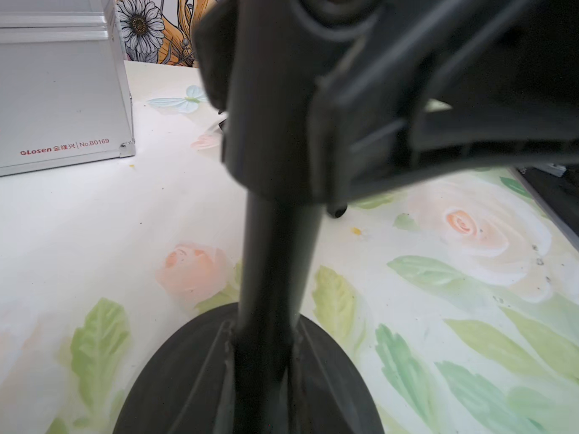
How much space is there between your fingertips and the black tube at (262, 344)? 25mm
